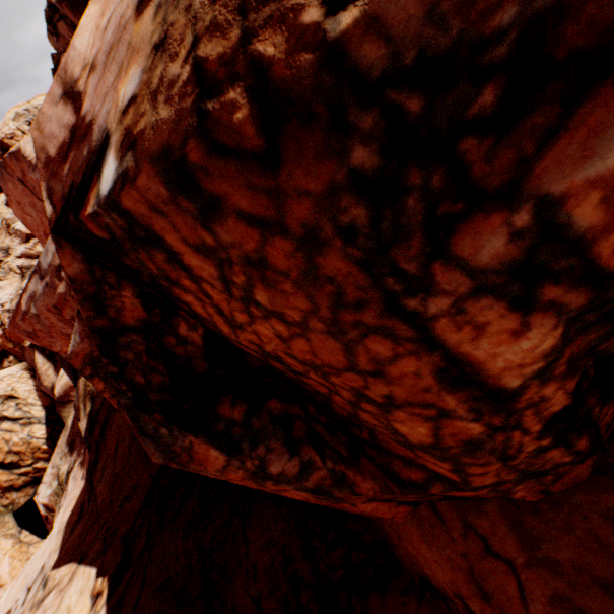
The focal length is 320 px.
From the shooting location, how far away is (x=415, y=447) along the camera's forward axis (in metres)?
3.77

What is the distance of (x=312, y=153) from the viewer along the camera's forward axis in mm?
2038

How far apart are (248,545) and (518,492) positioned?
6.54 metres

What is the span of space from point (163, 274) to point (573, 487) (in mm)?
5667

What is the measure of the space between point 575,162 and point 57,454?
2702 cm

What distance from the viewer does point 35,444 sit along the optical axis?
27.0 meters

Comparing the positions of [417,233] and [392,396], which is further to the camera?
[392,396]

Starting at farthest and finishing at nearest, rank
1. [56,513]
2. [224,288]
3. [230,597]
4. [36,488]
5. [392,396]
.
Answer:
[36,488]
[56,513]
[230,597]
[224,288]
[392,396]

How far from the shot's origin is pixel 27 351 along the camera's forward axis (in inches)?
1175

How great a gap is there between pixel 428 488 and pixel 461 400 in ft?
6.08

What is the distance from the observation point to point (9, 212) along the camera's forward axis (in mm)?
42206

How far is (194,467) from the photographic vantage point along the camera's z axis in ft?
17.8

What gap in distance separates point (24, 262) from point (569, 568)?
1991 inches

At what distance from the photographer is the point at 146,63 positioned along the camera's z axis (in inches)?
111

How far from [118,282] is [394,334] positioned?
3763mm

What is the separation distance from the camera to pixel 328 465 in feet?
16.6

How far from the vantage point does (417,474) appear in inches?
167

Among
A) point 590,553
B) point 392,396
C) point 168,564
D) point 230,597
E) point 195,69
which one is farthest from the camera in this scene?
point 168,564

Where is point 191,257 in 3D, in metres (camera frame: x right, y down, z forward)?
(-1.14, -0.49, 3.23)

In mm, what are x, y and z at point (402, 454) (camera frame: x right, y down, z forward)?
(1279, 1960, 4340)

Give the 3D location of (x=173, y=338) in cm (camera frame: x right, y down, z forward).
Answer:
(-198, 46, 486)

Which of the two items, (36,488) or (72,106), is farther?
(36,488)

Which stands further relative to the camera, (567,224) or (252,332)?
(252,332)
